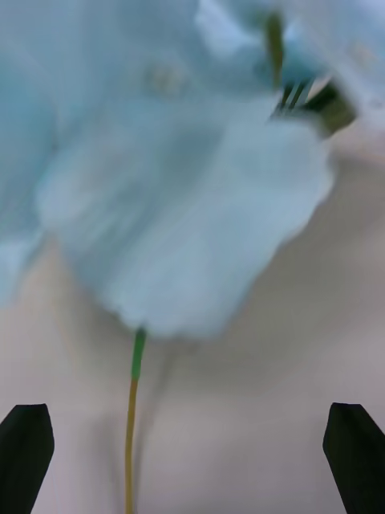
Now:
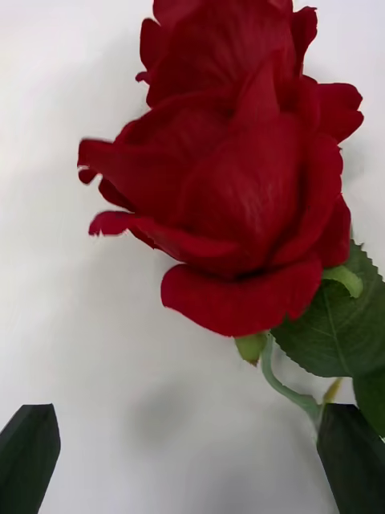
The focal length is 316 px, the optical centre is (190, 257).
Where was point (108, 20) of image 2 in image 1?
out of view
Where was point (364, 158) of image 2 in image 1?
out of view
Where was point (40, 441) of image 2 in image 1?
on the gripper
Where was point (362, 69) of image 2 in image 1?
out of view
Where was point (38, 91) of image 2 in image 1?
out of view
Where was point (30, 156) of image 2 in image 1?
out of view
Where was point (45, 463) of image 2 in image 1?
on the gripper
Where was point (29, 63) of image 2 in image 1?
out of view
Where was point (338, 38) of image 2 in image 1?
out of view
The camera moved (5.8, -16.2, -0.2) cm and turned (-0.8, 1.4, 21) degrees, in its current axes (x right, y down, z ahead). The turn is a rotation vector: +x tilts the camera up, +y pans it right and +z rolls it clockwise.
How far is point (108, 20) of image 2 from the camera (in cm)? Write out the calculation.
Same point in image 1: out of view, so can't triangulate
Estimated depth ≈ 18.9 cm
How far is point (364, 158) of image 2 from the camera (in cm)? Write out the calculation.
Same point in image 1: out of view, so can't triangulate
Estimated depth ≈ 17.6 cm
